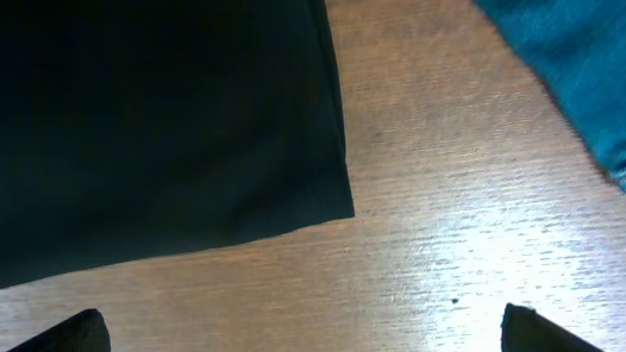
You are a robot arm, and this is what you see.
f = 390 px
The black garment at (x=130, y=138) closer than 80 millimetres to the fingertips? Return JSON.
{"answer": false}
